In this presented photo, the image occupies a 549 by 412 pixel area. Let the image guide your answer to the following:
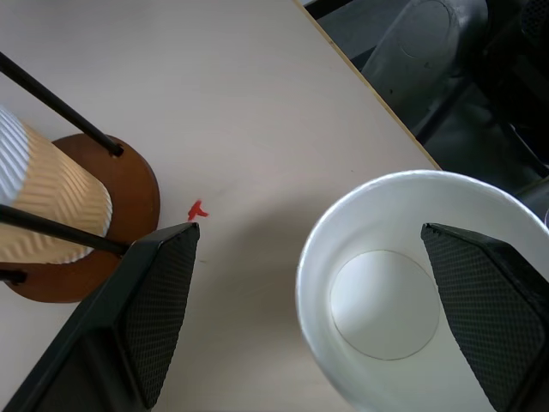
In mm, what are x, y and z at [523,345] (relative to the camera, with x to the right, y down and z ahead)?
(47, 26, 63)

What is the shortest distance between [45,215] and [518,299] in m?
0.17

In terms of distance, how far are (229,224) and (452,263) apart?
0.442 feet

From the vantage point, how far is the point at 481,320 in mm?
76

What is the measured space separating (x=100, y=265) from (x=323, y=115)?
163 millimetres

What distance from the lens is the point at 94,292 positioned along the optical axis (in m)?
0.06

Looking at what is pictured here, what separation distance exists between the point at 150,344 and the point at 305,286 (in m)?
0.05

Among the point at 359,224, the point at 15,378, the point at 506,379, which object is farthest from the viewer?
the point at 15,378

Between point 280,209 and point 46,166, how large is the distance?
0.387ft

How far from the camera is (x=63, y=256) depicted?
17.7 centimetres

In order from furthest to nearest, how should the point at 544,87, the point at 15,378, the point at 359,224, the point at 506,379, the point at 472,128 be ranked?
the point at 472,128
the point at 544,87
the point at 15,378
the point at 359,224
the point at 506,379

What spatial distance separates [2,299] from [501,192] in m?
0.27

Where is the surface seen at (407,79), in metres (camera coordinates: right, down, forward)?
(0.157, -0.154, 0.399)

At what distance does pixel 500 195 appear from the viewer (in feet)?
0.32

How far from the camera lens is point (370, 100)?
0.697 ft

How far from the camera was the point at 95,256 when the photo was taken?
0.649 feet

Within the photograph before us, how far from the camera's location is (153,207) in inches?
8.05

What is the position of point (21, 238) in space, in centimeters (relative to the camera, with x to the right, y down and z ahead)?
(-10.9, 1.3, 14.3)

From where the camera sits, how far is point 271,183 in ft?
0.67

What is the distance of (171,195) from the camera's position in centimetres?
21.2

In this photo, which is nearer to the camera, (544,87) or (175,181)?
(175,181)

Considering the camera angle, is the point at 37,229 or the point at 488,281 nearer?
the point at 488,281
